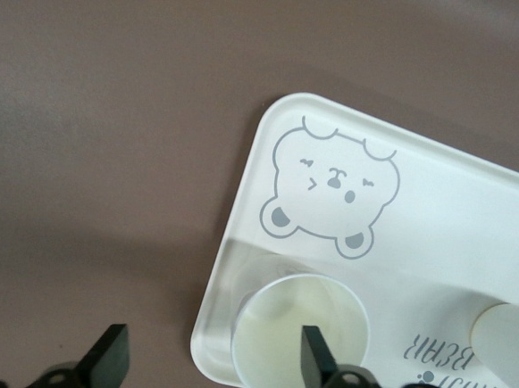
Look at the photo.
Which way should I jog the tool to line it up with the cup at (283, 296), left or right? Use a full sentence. With the gripper as reference, the cup at (283, 296) sits to the right.
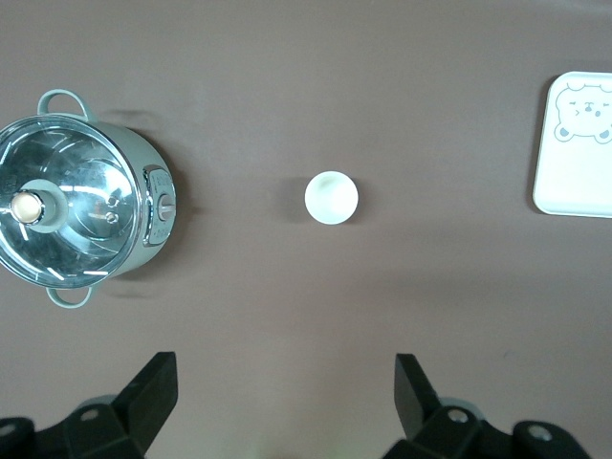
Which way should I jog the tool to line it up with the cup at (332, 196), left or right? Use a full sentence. With the gripper as reference, the cup at (332, 196) sits to the right.
